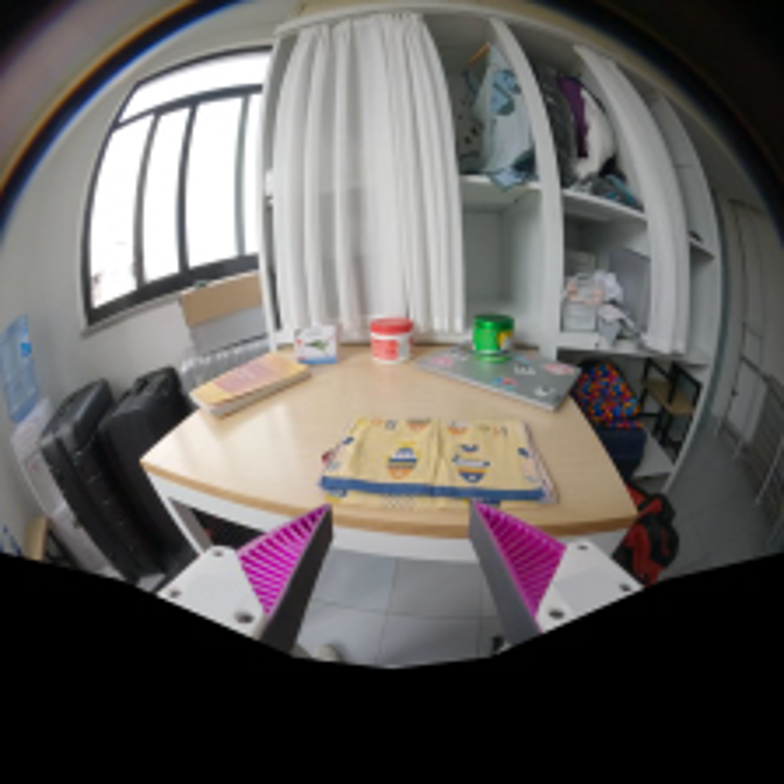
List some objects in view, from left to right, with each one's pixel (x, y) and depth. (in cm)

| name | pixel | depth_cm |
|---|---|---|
| cardboard box | [229, 295] | 93.9 |
| yellow book | [271, 372] | 61.6 |
| small white box | [316, 344] | 69.9 |
| red and white container | [390, 337] | 66.0 |
| folded yellow cloth | [442, 460] | 36.1 |
| green container | [491, 334] | 60.4 |
| gray laptop | [530, 379] | 53.3 |
| small white box | [579, 264] | 99.0 |
| small white box | [579, 316] | 71.7 |
| colorful backpack | [600, 393] | 85.0 |

